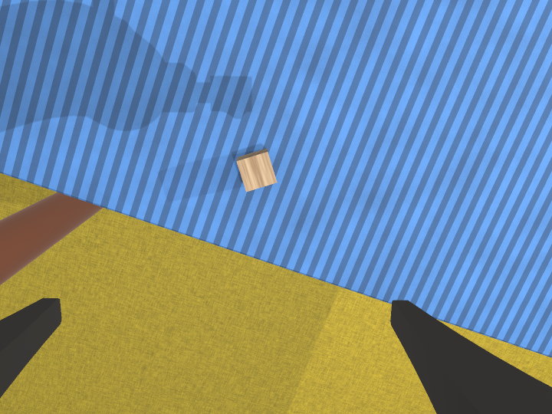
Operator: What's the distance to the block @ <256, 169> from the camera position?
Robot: ~0.428 m.
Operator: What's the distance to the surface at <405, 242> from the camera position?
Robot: ~0.482 m.
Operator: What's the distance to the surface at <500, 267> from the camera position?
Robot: ~0.493 m.
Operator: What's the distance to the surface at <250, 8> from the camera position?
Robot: ~0.425 m.
